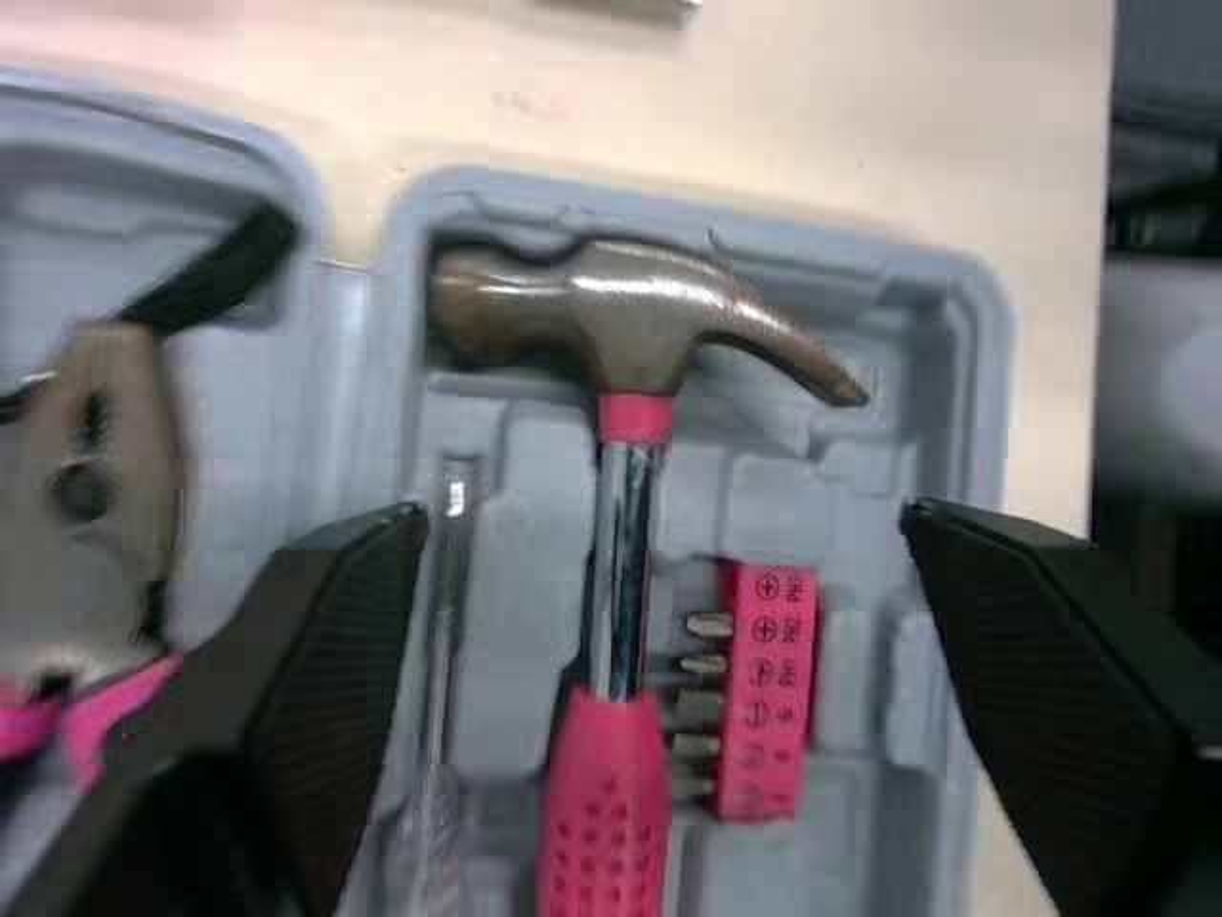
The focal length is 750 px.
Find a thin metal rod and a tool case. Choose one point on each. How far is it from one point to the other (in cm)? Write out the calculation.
Thin metal rod: at (631, 467), depth ≈ 13.4 cm
Tool case: at (325, 405), depth ≈ 12.5 cm
Gap across the image ≈ 5.2 cm
Depth gap = 13.4 − 12.5 = 0.9 cm
Distance = √(gap across the image² + depth gap²) = √(5.2² + 0.9²) = 5.3 cm
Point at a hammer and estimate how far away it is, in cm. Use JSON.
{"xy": [621, 304], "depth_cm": 12.7}
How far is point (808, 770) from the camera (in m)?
0.145
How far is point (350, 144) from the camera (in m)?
0.142
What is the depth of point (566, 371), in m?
0.138
